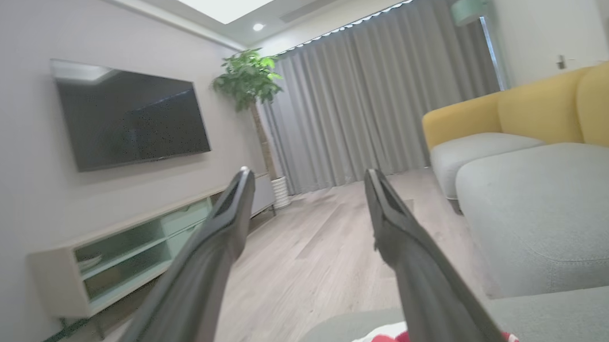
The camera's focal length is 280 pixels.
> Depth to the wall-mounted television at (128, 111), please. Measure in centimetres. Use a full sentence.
Along the camera's viewing axis, the wall-mounted television at (128, 111) is 207.1 cm out.
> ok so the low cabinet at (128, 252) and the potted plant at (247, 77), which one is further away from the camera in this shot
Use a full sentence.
Of the low cabinet at (128, 252) and the potted plant at (247, 77), the more remote from the camera is the potted plant.
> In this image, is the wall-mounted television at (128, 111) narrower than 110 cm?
Yes
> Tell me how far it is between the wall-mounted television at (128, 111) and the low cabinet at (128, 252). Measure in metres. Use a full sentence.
The direct distance between the wall-mounted television at (128, 111) and the low cabinet at (128, 252) works out to 1.038 m.
